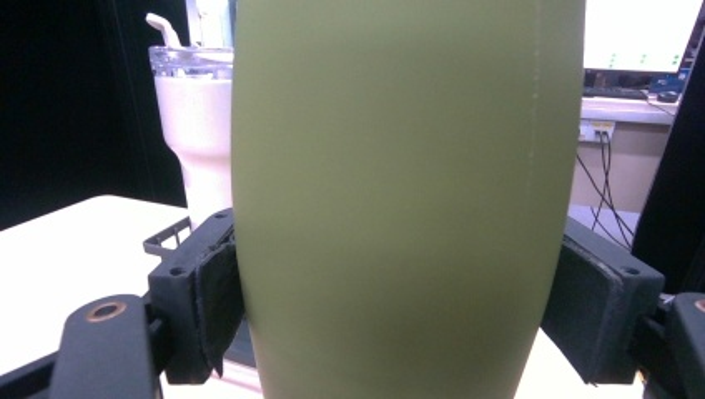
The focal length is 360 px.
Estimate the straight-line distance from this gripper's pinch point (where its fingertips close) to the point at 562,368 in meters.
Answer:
0.302

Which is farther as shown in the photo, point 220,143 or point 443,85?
point 220,143

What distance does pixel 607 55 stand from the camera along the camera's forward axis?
1.508 meters

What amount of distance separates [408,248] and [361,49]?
0.029 metres

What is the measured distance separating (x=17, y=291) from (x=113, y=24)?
1.286 m

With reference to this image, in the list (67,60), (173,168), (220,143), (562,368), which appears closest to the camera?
(220,143)

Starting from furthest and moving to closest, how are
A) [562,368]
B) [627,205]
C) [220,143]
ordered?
[627,205]
[562,368]
[220,143]

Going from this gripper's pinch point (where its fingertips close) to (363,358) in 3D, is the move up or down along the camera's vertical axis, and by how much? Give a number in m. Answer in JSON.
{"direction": "down", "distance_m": 0.019}

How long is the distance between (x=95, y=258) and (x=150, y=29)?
4.186 feet

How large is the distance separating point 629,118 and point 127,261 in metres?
1.537

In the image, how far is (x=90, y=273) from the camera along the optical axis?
0.435 m

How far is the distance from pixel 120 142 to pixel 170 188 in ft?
0.885

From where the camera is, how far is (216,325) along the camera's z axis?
0.074 metres

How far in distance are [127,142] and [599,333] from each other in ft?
5.798

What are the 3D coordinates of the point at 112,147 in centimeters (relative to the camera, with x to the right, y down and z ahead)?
(-97.3, -21.9, 145.9)

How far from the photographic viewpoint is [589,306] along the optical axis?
72 mm

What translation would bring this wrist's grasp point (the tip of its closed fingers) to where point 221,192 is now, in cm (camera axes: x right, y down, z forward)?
(-10.3, -1.5, 15.0)

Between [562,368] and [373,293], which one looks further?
[562,368]

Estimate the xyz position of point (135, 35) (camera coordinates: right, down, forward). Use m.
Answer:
(-0.822, -0.630, 1.364)

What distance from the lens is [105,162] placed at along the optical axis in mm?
1440

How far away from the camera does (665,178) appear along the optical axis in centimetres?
108.2

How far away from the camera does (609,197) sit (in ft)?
4.554

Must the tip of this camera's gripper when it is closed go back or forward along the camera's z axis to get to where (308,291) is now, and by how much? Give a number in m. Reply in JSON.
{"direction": "back", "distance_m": 0.052}

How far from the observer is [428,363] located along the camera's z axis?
2.46 inches

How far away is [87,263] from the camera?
455mm

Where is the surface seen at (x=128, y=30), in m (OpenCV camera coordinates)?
(-0.835, -0.640, 1.344)

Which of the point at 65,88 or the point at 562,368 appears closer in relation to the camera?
the point at 562,368
